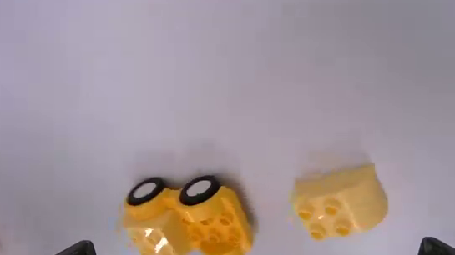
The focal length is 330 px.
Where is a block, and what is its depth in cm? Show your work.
Pixel: (339, 202)
Opposite edges: (294, 211), (385, 193)
Apparent size = √((385 − 294)² + (211 − 193)²) = 93 px
Actual size ≈ 5.2 cm
Depth = focal length × actual size / apparent size = 330 × 5.2 / 93 = 18.5 cm
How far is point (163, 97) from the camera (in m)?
0.203
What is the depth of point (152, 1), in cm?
17.2
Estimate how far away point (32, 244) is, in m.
0.380
